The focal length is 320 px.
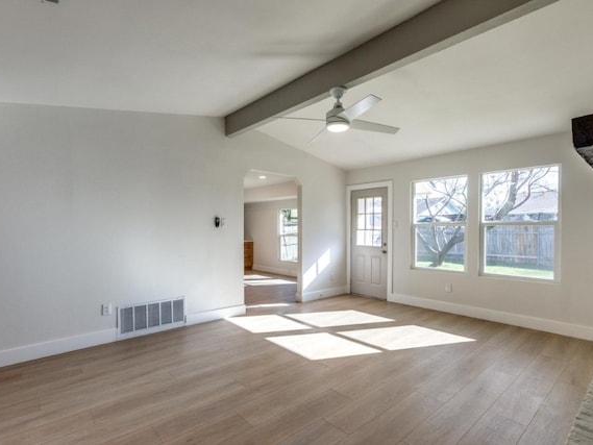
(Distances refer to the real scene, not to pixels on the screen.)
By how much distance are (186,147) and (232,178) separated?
802 millimetres

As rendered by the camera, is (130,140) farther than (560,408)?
Yes

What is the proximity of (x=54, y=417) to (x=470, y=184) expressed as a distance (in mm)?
5397

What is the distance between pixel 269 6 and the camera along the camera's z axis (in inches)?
81.3

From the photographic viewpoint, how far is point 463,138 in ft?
14.6

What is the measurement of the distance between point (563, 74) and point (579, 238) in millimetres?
2133

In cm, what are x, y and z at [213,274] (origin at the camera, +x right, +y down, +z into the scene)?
(-120, 75, 457)

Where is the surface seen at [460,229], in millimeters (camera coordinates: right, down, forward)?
(2515, 113, 5048)

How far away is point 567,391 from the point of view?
2.68m

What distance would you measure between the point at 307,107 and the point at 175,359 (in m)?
3.18

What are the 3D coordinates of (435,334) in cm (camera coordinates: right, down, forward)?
(170, 138, 403)

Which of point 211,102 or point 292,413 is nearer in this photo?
point 292,413

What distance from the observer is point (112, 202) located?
3681 millimetres

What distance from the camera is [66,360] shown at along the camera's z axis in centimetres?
319

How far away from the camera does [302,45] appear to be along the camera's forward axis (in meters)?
2.61

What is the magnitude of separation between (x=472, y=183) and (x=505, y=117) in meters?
1.30

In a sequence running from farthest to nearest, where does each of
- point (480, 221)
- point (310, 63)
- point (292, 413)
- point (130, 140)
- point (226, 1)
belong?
1. point (480, 221)
2. point (130, 140)
3. point (310, 63)
4. point (292, 413)
5. point (226, 1)

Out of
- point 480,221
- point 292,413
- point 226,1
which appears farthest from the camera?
point 480,221

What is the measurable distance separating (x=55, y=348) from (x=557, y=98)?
5.67 metres

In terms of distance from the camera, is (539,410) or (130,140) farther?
(130,140)

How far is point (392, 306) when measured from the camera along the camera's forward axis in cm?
535

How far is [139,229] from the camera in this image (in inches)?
153

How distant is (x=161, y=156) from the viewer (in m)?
4.06
